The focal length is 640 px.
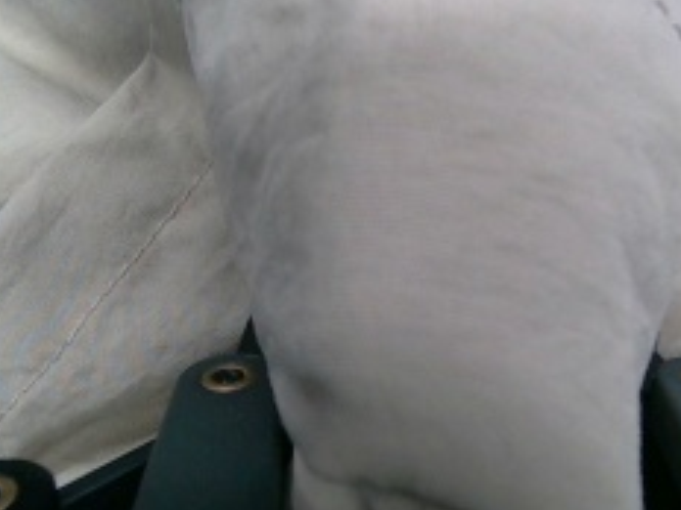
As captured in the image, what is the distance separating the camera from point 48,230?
4.76 inches

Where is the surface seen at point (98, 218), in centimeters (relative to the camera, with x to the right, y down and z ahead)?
(-4.5, -0.7, 12.2)

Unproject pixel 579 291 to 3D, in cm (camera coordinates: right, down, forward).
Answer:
(2.6, 0.4, 6.7)

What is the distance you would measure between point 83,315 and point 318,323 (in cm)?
6.5

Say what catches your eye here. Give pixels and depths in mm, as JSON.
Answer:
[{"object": "beige cloth", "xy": [444, 250], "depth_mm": 66}]

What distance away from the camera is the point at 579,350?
0.213 ft

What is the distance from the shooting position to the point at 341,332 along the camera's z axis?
0.066 meters

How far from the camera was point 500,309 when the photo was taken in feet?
0.212

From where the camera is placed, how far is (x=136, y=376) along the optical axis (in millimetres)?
106

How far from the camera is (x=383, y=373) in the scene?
0.210ft

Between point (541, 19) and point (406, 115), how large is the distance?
2.0 centimetres

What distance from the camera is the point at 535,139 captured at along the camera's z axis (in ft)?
0.228

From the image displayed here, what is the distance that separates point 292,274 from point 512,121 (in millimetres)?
30

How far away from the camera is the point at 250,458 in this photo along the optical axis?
6.6 centimetres

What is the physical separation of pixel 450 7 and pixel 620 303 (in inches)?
1.51

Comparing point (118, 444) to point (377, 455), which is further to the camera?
point (118, 444)
